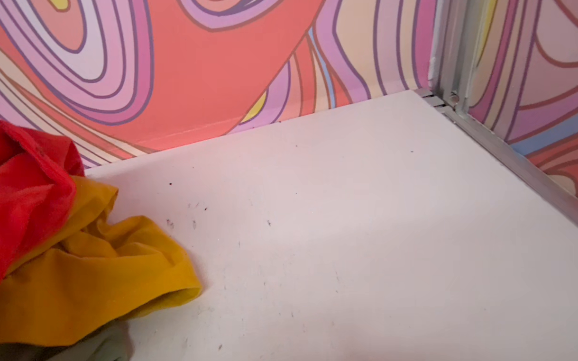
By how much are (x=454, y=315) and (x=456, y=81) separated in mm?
330

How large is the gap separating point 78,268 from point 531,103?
1.406 ft

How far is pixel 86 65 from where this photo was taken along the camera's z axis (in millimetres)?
398

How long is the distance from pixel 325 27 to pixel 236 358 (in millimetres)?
369

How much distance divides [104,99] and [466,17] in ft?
1.509

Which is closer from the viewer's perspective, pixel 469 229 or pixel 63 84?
pixel 469 229

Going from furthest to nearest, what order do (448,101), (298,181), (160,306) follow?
(448,101) > (298,181) > (160,306)

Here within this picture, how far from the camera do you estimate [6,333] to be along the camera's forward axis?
5.46 inches

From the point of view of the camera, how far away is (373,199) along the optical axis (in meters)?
0.287

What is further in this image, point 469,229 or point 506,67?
point 506,67

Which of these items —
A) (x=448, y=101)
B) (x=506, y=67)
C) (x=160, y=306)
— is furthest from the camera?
(x=448, y=101)

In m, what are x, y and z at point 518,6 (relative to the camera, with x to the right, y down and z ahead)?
(0.219, -0.156, 0.360)

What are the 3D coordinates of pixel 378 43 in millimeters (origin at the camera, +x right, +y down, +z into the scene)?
(108, -160, 439)

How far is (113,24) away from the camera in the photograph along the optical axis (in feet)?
1.253

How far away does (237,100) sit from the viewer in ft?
1.468

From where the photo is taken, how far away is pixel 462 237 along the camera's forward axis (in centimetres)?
24.3

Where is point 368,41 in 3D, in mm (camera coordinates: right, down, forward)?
(96, -162, 436)

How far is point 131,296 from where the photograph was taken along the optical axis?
0.191 metres

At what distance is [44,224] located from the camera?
0.135m

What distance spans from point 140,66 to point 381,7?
0.308 m

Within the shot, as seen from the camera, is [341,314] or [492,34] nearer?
[341,314]

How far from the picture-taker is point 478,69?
430 millimetres

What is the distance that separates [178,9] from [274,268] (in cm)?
31.8
